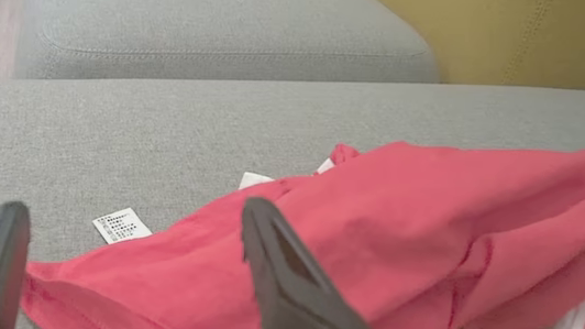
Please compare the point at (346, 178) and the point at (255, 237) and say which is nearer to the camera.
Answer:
point at (255, 237)
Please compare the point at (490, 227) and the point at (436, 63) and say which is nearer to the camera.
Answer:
point at (490, 227)
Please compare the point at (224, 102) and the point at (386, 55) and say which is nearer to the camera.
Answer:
point at (224, 102)
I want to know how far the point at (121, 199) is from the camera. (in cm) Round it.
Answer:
32
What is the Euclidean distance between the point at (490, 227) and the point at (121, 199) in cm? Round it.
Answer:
19
